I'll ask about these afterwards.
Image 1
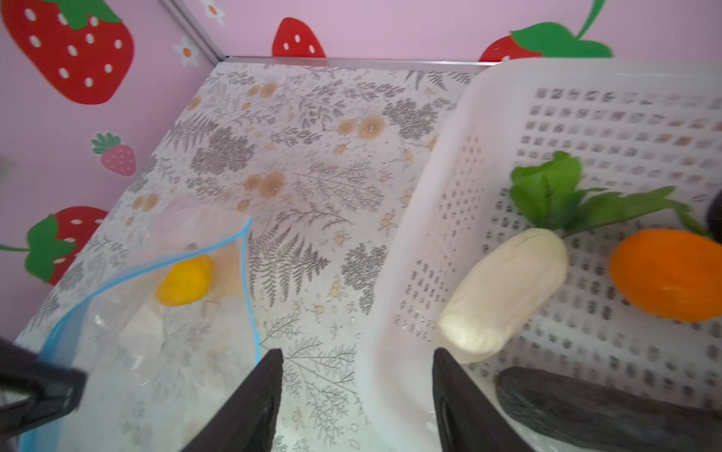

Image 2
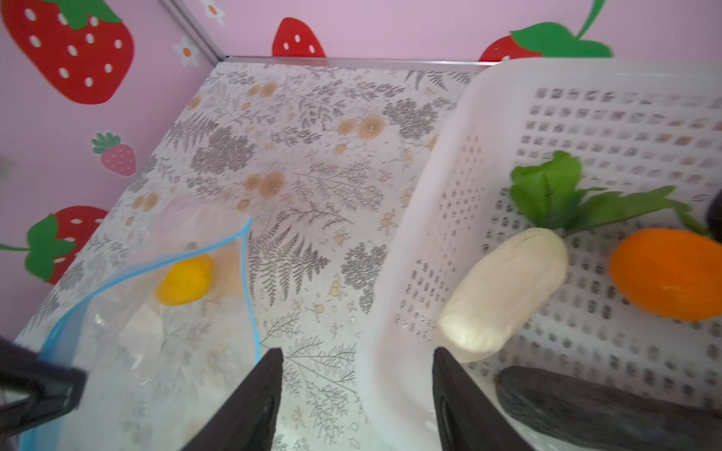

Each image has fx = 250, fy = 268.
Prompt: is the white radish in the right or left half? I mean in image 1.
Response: right

